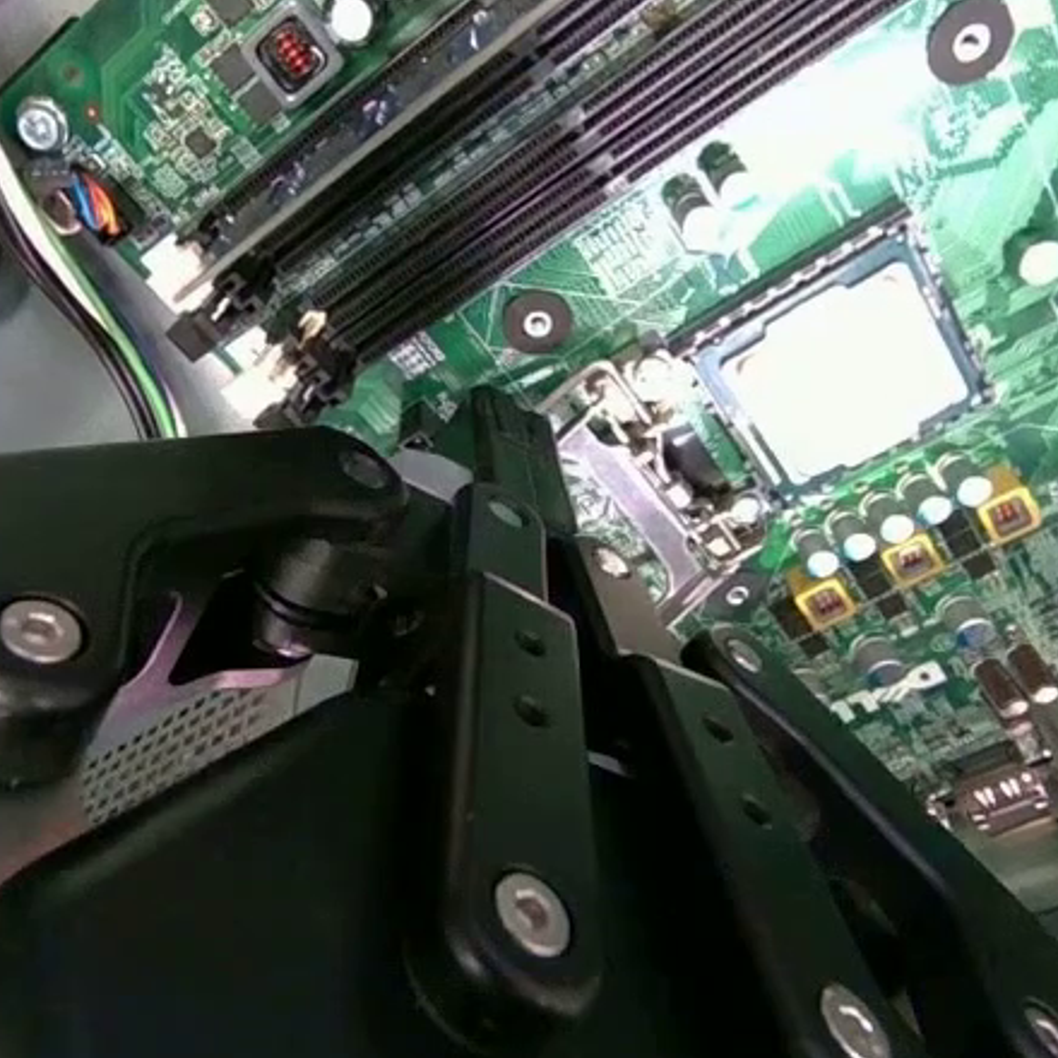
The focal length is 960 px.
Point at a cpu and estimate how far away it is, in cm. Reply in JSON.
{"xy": [852, 371], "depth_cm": 16.1}
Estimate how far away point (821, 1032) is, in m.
0.063
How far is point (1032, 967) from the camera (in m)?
0.085
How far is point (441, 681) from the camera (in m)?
0.087
